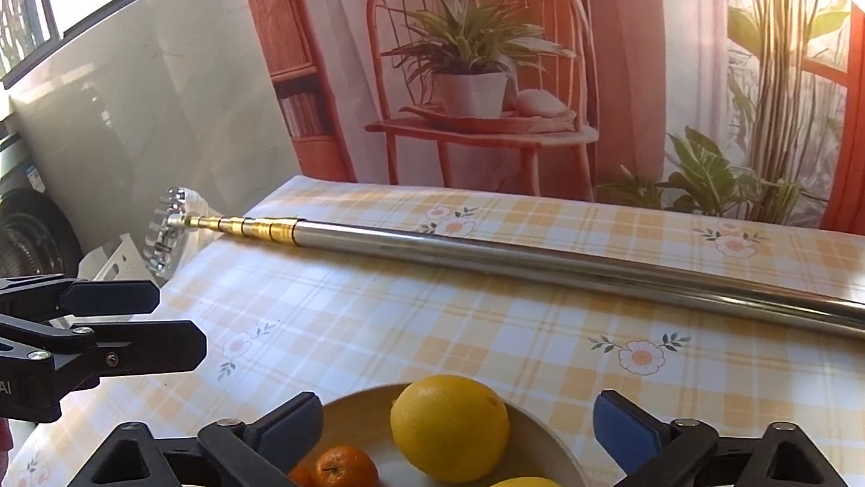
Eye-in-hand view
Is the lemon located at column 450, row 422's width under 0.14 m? yes
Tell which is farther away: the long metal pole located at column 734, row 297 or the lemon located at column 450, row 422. the long metal pole
